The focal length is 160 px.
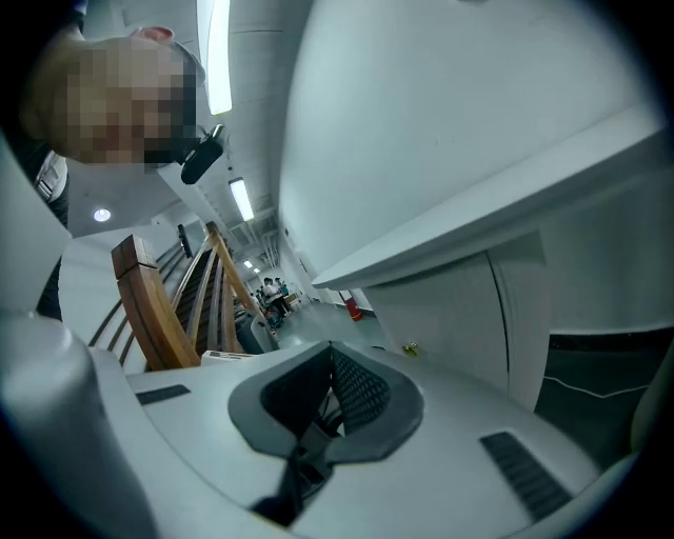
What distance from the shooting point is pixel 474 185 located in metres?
0.435

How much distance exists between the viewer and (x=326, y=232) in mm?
1761

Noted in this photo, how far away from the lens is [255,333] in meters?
1.713

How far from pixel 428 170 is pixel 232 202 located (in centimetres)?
322.3

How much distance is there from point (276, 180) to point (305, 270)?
201.9 cm

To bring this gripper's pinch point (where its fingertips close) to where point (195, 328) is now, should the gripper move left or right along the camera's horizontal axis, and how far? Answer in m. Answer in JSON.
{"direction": "left", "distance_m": 0.813}

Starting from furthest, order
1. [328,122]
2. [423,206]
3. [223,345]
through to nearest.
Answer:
[223,345] → [328,122] → [423,206]

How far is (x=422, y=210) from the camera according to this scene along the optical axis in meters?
0.686

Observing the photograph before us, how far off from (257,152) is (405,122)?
2.238m

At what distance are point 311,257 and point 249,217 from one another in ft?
4.999

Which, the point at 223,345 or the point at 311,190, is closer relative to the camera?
the point at 223,345

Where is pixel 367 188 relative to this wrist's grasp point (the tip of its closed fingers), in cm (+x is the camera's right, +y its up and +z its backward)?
(19.0, 53.0, -82.9)

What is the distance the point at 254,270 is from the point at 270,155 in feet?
12.819

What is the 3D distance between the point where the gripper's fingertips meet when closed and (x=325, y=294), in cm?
315.1

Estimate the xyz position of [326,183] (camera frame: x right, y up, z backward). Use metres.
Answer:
(-0.094, 0.698, -1.279)

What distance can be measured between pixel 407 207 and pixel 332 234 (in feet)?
3.324

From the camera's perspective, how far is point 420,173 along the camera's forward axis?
1.956 feet

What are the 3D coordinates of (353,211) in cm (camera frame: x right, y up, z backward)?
(11.7, 40.9, -117.1)

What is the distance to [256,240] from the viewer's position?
419.3 cm

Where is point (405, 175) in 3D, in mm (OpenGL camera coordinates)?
(323, 425, -664)

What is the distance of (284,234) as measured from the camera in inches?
144.76

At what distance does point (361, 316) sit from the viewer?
196.2 centimetres

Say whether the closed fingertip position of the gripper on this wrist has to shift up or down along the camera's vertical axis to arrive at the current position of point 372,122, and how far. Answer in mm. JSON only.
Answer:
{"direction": "up", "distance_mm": 771}

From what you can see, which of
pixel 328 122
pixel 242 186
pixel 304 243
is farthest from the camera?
pixel 304 243

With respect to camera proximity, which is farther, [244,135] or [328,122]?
[244,135]

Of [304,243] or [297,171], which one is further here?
[304,243]

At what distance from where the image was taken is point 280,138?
151.9 cm
